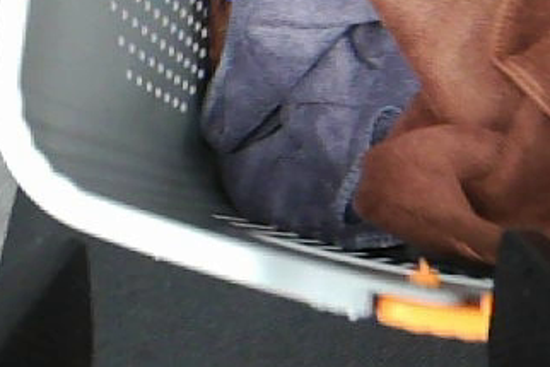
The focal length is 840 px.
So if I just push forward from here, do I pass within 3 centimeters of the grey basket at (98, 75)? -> No
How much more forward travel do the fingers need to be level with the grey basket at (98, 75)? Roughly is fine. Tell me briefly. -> 17 centimeters forward.
